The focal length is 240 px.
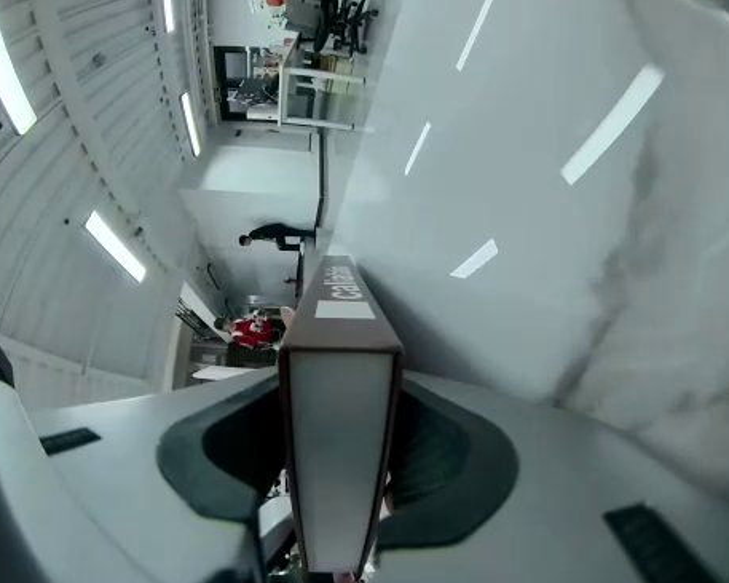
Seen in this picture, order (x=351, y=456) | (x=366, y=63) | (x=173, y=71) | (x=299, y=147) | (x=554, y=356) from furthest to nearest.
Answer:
1. (x=299, y=147)
2. (x=173, y=71)
3. (x=366, y=63)
4. (x=351, y=456)
5. (x=554, y=356)

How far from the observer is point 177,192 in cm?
322.5

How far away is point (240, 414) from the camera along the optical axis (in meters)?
0.069

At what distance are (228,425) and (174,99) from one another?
4.806 meters

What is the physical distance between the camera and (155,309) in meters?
2.965

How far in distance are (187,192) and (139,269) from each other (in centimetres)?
177.3

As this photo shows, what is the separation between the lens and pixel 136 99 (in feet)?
5.397

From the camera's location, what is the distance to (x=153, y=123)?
7.051ft

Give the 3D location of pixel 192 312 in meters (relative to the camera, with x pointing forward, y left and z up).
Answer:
(4.343, 3.544, -0.545)

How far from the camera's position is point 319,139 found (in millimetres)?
4125

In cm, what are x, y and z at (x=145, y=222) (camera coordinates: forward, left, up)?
(251.3, 306.6, 85.7)

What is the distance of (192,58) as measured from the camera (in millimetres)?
2144

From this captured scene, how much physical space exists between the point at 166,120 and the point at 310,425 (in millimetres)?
4605

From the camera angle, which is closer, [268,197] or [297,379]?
[297,379]

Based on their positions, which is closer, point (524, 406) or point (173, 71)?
point (524, 406)

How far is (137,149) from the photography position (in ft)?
6.538

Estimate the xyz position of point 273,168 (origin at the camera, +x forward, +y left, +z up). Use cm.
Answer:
(379.6, 163.8, 220.2)

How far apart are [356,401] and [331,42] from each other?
298.5cm

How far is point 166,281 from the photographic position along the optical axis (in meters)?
3.265

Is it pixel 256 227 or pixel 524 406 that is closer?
pixel 524 406

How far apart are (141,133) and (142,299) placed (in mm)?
2323

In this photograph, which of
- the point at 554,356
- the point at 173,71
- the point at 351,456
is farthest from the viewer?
the point at 173,71

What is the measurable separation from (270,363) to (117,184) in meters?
4.130
